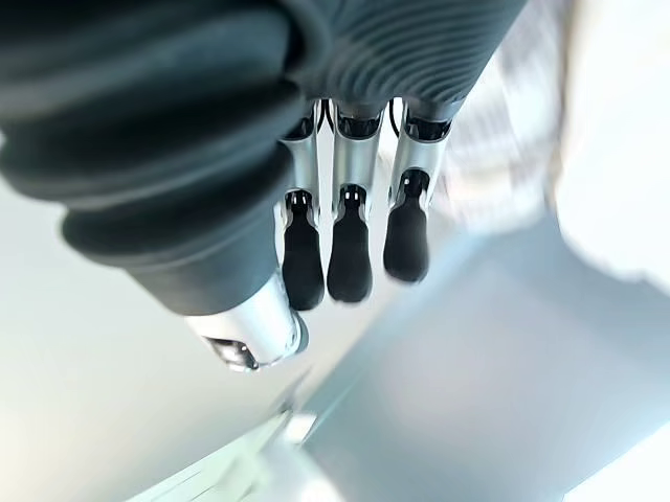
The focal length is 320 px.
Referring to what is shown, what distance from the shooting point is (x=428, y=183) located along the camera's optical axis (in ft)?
0.43

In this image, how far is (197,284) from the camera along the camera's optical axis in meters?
0.06

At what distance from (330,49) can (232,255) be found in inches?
1.65

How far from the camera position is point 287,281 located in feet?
0.39

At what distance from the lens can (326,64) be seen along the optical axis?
63 mm

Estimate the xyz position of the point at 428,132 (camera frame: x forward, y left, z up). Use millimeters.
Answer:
(119, -38, 49)

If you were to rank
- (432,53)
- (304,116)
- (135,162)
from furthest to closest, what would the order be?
(304,116) > (432,53) > (135,162)

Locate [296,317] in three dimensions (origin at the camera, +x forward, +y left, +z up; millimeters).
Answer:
(102, 10, -18)

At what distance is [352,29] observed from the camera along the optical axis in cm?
5.7

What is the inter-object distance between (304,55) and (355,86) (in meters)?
0.02

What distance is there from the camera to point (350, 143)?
125 mm

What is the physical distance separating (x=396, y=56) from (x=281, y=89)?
30 mm

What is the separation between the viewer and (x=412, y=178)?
131 millimetres

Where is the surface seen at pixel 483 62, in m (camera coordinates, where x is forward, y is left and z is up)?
(0.076, -0.038, 0.049)

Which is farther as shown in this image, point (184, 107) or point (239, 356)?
point (239, 356)

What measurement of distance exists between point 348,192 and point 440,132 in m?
0.04

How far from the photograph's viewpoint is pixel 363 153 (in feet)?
0.42

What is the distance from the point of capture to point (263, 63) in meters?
0.05

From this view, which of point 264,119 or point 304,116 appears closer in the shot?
point 264,119

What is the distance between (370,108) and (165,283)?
8.5 centimetres

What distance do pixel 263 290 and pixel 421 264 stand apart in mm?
72

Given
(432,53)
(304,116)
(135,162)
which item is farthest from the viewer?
(304,116)
